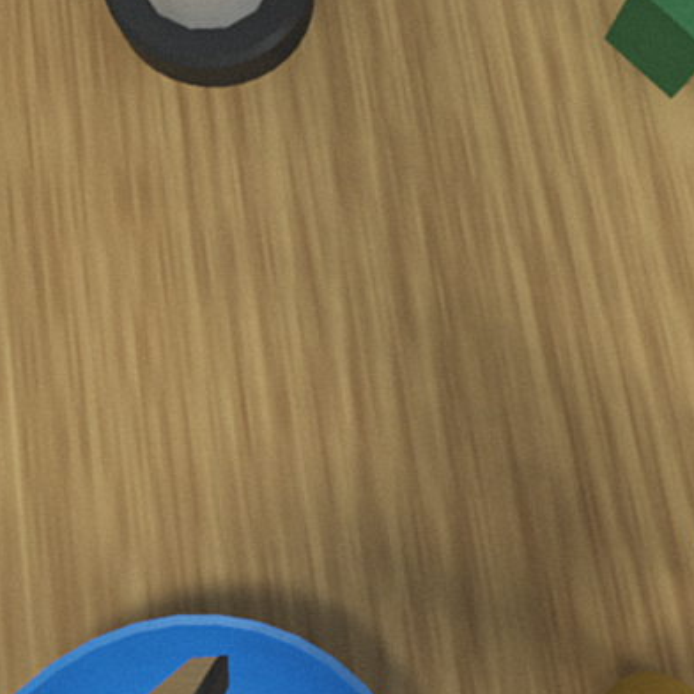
1. the block near 680,15 relative to the jaws, all three axes please
[A] left by 99 mm, down by 159 mm, forward by 211 mm
[B] left by 99 mm, up by 159 mm, forward by 211 mm
[C] right by 99 mm, up by 159 mm, forward by 211 mm
[D] right by 99 mm, down by 159 mm, forward by 211 mm
C
2. Would a 100 mm advance of the TCP along its approach vector fall short of pixel 540,654?
[A] No
[B] Yes
B
3. Relative to the gripper, how far over to the left or right is pixel 540,654?
[A] left by 39 mm
[B] right by 39 mm
B
4. Give the straight-line distance between pixel 15,563 and the tool tip.
[A] 159 mm
[B] 251 mm
B
